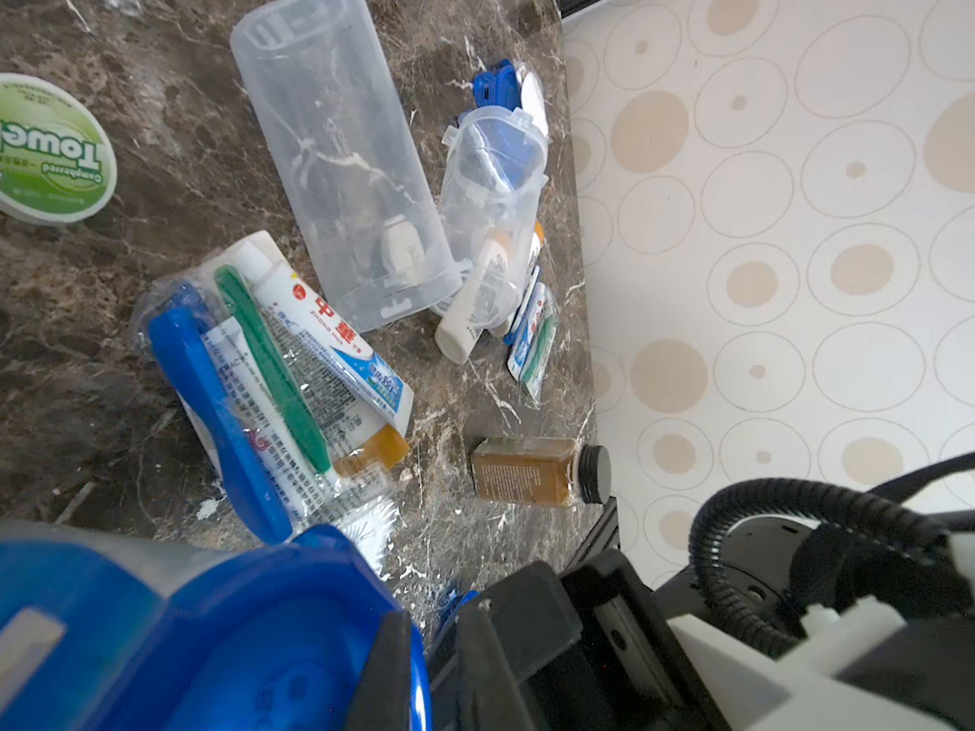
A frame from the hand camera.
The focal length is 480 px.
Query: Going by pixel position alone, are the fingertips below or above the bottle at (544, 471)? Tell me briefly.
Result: The fingertips appear below the bottle at (544, 471) in the image.
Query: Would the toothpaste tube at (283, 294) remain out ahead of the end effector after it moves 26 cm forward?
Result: Nope
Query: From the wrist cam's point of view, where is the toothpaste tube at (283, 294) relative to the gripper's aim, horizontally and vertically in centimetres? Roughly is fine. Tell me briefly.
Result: Roughly 6 cm left and 3 cm up.
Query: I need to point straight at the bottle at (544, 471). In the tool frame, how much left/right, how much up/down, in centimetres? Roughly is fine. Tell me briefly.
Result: Shift 9 cm right and 15 cm down.
